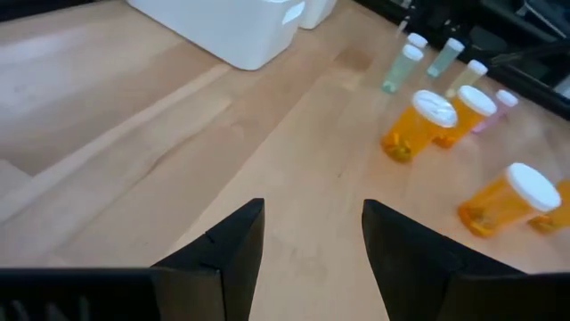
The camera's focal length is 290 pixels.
Q1. In the frame, which way do you look from the orange bottle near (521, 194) to find the white cap near (432, 105): down or up?
A1. up

Q2. Gripper needs to line up with the white cap near (432, 105). Right or left?
A2. right

Q3. The orange bottle is where the white cap near (432, 105) has to end up. Which way does it move, left or right?
A3. right

